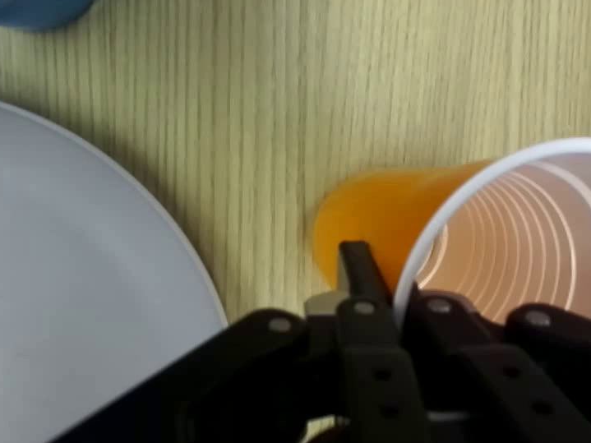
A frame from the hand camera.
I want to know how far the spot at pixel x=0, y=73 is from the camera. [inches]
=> 9.3 inches
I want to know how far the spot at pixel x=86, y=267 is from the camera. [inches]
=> 9.7 inches
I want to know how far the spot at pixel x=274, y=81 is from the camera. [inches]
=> 9.8 inches
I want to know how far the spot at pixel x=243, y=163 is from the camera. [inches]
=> 9.9 inches
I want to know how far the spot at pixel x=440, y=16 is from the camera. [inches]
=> 9.9 inches
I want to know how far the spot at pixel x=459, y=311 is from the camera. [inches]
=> 5.1 inches
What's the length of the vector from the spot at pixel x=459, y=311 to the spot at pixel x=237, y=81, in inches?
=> 6.0 inches
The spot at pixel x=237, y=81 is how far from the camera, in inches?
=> 9.7 inches
